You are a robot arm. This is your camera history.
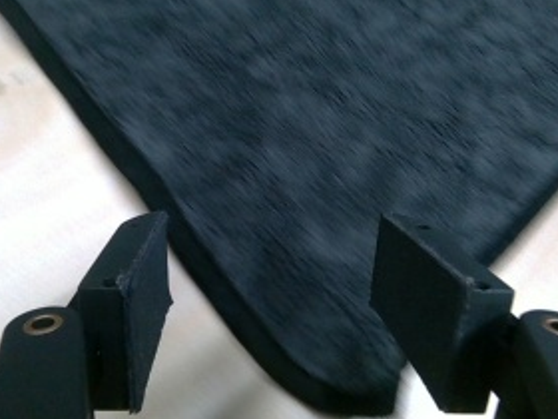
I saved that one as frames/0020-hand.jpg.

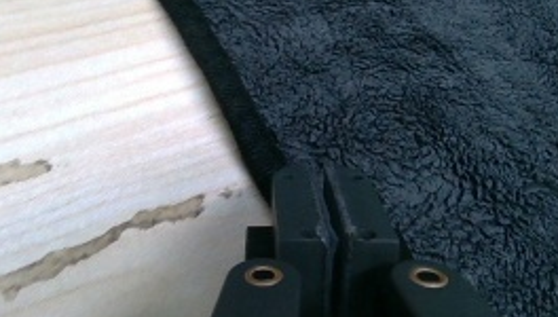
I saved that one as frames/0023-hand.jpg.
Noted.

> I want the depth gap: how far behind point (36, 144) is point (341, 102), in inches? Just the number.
0.9
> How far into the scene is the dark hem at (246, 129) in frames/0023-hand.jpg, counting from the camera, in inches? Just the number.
4.9
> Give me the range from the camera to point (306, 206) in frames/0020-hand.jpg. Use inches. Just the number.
6.6
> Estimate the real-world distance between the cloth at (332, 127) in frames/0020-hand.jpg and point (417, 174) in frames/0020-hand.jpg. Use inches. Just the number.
1.6
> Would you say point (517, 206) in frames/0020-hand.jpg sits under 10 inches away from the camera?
Yes
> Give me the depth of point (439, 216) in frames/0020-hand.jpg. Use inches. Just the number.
7.1
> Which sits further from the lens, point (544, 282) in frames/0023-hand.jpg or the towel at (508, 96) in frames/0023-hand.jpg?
towel at (508, 96) in frames/0023-hand.jpg
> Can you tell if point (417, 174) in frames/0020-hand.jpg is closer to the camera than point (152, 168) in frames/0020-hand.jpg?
No
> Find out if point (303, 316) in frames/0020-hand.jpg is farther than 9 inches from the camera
No
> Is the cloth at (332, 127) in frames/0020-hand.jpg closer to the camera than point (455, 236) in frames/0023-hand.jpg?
No
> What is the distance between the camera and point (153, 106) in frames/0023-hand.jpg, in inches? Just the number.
4.9
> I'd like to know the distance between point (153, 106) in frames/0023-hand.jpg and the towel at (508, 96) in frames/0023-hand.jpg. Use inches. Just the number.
4.4
